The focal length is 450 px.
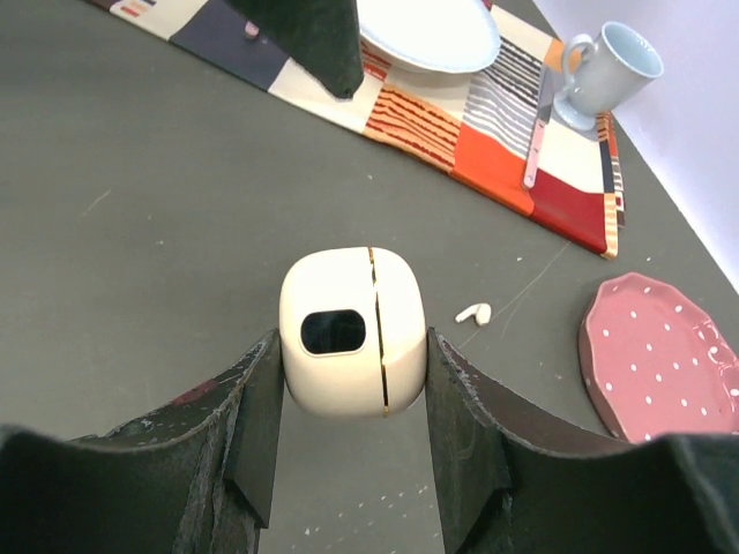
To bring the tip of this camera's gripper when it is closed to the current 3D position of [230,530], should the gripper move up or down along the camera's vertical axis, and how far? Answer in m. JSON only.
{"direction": "down", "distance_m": 0.024}

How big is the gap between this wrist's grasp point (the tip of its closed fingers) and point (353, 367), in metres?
0.02

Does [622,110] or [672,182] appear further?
[622,110]

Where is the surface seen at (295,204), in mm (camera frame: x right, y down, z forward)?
(-59, -61, 362)

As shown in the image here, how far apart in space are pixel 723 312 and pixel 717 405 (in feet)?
0.47

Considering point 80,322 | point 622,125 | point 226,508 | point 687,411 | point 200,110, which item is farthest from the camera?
point 622,125

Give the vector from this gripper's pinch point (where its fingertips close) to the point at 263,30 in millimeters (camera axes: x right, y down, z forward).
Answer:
(-39, -122, 34)

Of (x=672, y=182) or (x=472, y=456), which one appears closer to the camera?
(x=472, y=456)

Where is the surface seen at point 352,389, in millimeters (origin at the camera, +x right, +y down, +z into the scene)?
(-5, 31, 130)

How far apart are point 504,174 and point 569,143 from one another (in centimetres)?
13.4

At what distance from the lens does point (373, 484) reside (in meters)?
0.29

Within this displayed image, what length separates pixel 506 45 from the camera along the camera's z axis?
579 mm

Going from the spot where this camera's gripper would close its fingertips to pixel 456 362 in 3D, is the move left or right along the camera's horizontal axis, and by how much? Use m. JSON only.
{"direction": "right", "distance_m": 0.025}

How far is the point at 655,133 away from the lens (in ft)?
1.99

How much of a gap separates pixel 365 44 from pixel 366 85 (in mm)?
44

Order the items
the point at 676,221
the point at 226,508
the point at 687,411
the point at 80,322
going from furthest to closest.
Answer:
the point at 676,221, the point at 687,411, the point at 80,322, the point at 226,508

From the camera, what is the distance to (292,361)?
0.431ft

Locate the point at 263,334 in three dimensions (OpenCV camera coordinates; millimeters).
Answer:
(-72, 36, 307)

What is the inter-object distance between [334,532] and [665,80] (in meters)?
0.66

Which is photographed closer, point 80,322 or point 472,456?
point 472,456

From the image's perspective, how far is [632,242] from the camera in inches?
19.82

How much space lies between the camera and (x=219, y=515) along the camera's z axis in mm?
74

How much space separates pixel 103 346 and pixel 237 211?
13.1 centimetres

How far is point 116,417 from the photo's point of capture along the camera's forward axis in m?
0.26

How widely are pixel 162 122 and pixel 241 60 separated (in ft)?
0.35

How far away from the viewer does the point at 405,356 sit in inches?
5.15

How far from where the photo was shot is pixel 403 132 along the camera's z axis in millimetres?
427
